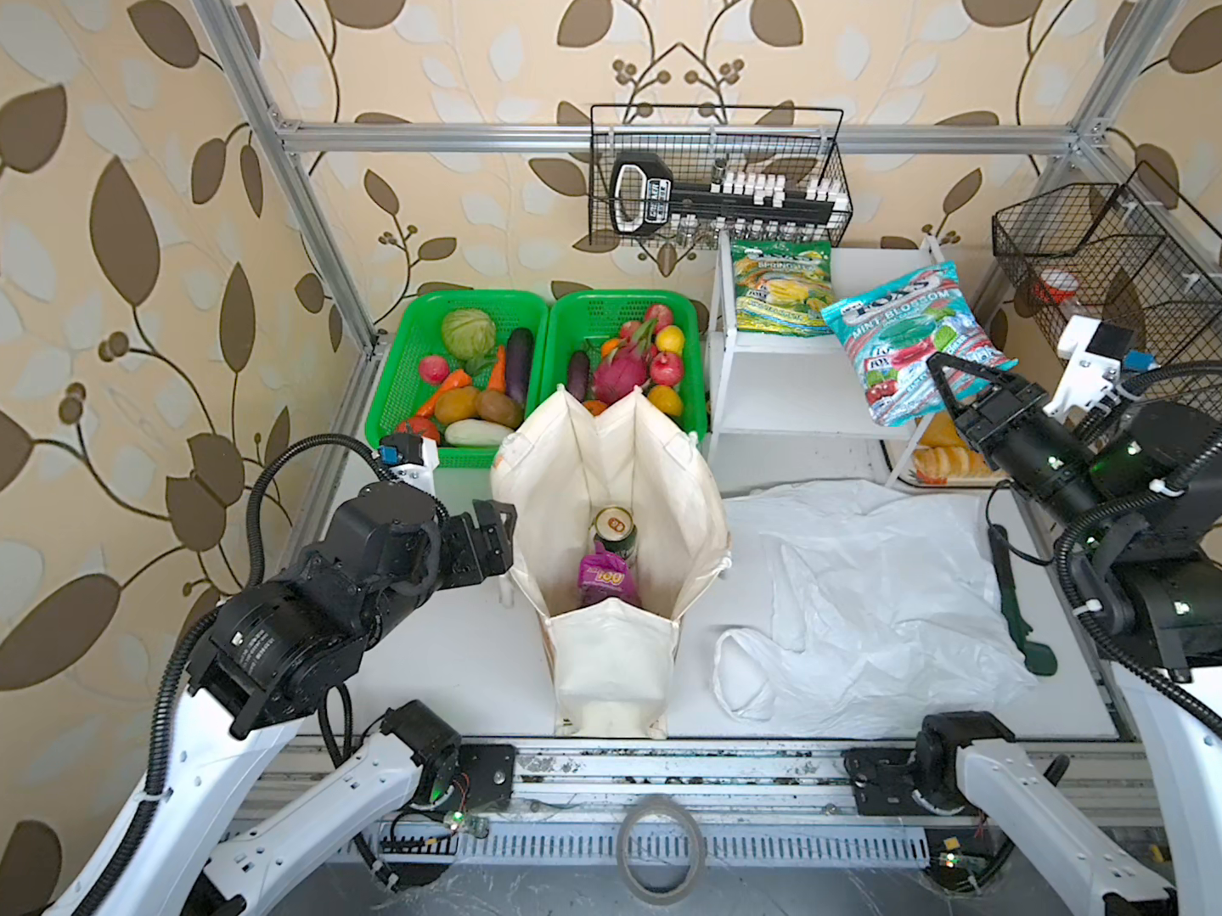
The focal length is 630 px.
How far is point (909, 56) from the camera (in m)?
0.856
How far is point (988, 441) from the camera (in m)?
0.510
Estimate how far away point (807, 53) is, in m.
0.853
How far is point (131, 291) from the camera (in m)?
0.689
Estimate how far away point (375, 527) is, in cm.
42.3
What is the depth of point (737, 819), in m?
0.727
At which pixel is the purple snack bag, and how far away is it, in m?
(601, 575), 0.783 m
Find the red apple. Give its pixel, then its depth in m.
(667, 368), 1.084 m
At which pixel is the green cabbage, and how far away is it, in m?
(470, 333), 1.130 m
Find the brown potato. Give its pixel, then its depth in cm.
(495, 407), 103.5 cm
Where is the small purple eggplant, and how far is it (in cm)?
(578, 365), 114.3 cm
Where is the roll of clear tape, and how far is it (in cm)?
(669, 806), 75.3 cm
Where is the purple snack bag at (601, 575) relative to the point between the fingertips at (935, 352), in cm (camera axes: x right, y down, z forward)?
-31.8, 26.3, 20.3
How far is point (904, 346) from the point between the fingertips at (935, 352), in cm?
2.7
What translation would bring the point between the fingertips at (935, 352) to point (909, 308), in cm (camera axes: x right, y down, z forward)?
-0.8, -4.6, 3.4
